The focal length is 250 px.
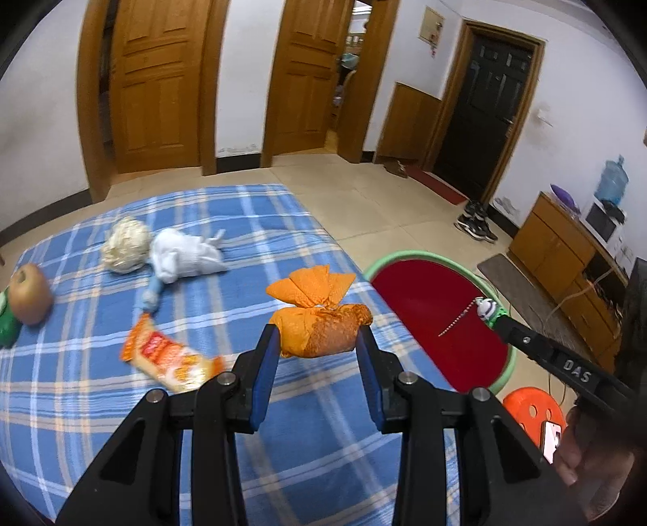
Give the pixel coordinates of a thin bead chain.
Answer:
[465,311]

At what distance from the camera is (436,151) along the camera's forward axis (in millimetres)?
2438

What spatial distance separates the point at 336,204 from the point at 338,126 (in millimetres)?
1319

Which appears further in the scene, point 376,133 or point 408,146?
point 408,146

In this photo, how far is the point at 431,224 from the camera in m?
1.592

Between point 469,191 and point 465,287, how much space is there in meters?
2.476

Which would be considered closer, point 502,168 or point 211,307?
point 211,307

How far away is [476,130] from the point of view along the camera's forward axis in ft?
6.339

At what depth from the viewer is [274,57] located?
3.943ft

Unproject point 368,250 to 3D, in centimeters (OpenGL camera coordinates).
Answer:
(24.6, 8.6, -125.3)

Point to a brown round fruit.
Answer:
(30, 293)

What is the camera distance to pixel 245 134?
1.530m

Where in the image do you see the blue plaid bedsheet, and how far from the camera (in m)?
(243, 227), 0.307 m

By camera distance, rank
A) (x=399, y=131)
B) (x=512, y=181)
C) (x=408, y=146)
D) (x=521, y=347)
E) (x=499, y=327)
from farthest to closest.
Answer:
(x=408, y=146), (x=399, y=131), (x=512, y=181), (x=499, y=327), (x=521, y=347)

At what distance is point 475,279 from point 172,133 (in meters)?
2.023

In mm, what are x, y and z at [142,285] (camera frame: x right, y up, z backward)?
(-193, -19, -219)

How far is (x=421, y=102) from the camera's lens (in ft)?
6.387

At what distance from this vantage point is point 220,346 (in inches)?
7.65

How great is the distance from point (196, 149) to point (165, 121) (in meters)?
0.357

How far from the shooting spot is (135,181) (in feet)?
4.679
